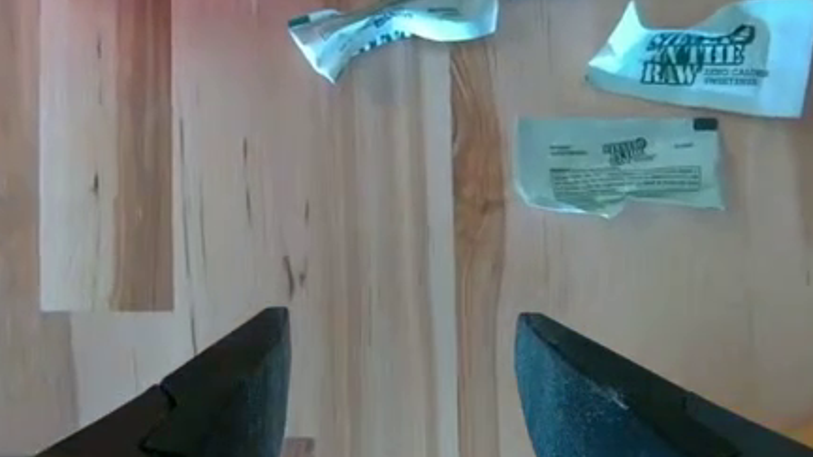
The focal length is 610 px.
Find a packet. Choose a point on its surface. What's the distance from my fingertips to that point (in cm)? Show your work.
Where the fingertips would meet: at (413, 345), depth ≈ 11.0 cm
Packet: at (731, 64), depth ≈ 17.9 cm
Forward = object depth − fingertip depth = 17.9 − 11.0 = 6.9 cm
Right of the fingertips ≈ 10.1 cm
Down from the fingertips ≈ -7.1 cm
Distance = √(forward² + right² + down²) = √(6.9² + 10.1² + (-7.1)²) = 14.1 cm
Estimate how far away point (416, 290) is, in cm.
18.5
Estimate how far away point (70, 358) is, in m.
0.192
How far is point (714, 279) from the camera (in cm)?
18.0
